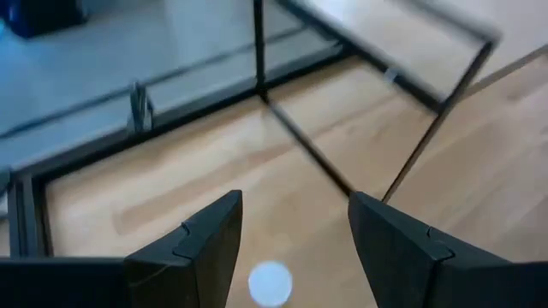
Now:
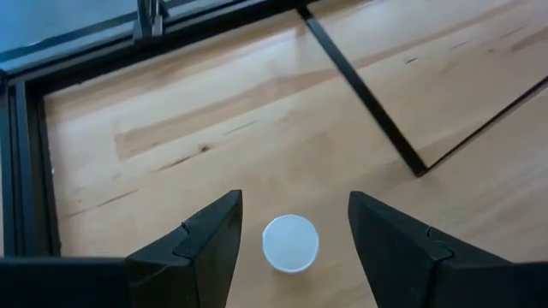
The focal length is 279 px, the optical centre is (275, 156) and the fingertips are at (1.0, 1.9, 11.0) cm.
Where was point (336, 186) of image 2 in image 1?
[306, 236]
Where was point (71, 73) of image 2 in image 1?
[71, 165]
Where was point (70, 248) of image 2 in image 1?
out of view
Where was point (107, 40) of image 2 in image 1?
[104, 134]
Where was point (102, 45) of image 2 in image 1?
[99, 139]
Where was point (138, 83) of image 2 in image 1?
[129, 168]
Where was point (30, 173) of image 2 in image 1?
[36, 253]
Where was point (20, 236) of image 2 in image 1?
out of view
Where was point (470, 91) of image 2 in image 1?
[398, 150]
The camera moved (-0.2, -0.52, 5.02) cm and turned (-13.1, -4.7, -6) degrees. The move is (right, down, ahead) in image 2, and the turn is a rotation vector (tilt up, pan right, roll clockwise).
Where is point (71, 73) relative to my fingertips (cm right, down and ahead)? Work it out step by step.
Same point in image 1: (71, 165)
Lens distortion: small
Without the rotation = (71, 165) rotated by (13.1, 4.7, 6) degrees = (103, 82)
Shift in x = 103 - 71 = 32 px
Pixels from centre = 103 - 275 = -172 px
Depth = (focal length * move right - pixels from centre * move ahead) / shift = (279 * (-0.2) - (-172) * 5.02) / 32 = (-55.8 - (-863.44)) / 32 = 807.64 / 32 = 25.2 cm
Right of the camera ≈ -18.8 cm
Down from the camera ≈ -7.6 cm
From the fingertips = (right, down, depth) - fingertips = (-18.8, -7.6, 25.2) - (1.0, 1.9, 11.0) = (-19.8, -9.5, 14.2) cm
Would closing now pinch that exact spot? no
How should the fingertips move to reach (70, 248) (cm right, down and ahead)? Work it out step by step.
Same point in image 1: out of view, so can't triangulate
Estimated depth ≈ 19.0 cm
Right of the camera ≈ -14.2 cm
Down from the camera ≈ 6.4 cm
From the fingertips = (right, down, depth) - fingertips = (-14.2, 6.4, 19.0) - (1.0, 1.9, 11.0) = (-15.2, 4.5, 8.0) cm
Would closing now pinch that exact spot? no
